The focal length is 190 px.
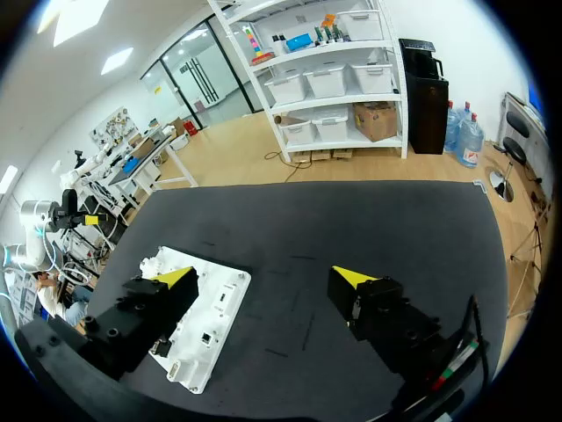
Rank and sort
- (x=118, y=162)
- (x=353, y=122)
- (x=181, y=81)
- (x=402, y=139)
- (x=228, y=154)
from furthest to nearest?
(x=181, y=81) > (x=118, y=162) > (x=228, y=154) > (x=353, y=122) > (x=402, y=139)

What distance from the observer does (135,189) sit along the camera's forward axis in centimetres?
307.5

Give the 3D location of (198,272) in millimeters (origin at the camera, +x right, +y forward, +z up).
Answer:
(-147, 340, -136)

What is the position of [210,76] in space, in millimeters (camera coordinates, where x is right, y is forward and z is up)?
(-1090, 2602, 2326)

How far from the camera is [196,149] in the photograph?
2.94m

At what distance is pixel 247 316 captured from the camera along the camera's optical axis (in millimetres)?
258

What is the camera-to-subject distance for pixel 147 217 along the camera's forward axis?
60.9 centimetres

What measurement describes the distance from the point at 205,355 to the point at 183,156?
3370 mm

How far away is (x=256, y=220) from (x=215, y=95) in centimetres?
344.8

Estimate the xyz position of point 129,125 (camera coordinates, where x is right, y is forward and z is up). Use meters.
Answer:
(-3.004, 2.808, 1.712)

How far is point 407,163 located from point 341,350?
147.3 cm

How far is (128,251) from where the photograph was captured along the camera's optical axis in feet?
1.70

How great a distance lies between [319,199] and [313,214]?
39mm

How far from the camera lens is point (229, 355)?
0.22 meters

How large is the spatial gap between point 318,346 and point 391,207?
0.26 meters

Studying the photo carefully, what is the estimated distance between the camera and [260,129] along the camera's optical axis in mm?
2447

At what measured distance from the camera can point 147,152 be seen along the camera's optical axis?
5.316 ft

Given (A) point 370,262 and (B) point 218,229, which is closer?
(A) point 370,262

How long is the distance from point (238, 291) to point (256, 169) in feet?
5.32

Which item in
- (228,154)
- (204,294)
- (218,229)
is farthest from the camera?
(228,154)

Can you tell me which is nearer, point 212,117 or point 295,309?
point 295,309

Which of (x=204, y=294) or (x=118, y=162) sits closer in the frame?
(x=204, y=294)

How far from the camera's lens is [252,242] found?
35.4 cm
